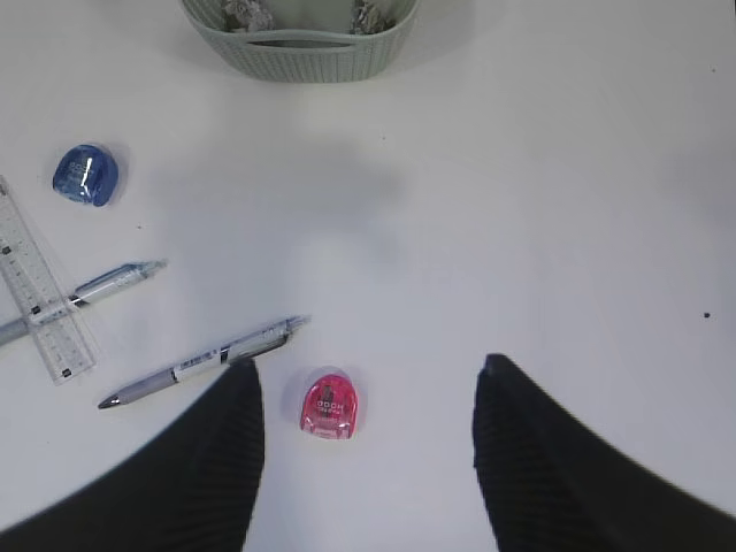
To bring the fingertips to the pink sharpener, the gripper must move 0.8 inches to the left, 6.9 inches down and 8.0 inches forward.
